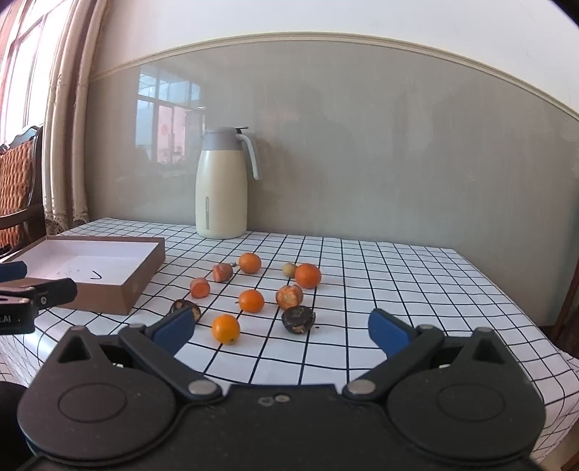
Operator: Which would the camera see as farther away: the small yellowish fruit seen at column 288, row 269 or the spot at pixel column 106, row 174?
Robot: My answer is the spot at pixel column 106, row 174.
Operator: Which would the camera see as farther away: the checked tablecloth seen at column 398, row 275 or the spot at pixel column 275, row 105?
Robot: My answer is the spot at pixel column 275, row 105.
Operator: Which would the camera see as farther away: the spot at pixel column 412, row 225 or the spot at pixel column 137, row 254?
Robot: My answer is the spot at pixel column 412, row 225.
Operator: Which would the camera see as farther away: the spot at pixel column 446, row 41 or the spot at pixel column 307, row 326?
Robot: My answer is the spot at pixel column 446, row 41.
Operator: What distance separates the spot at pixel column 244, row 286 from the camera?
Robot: 43 centimetres from the camera.
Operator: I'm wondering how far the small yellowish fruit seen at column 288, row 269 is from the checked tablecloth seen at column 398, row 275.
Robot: Straight line: 22 centimetres.
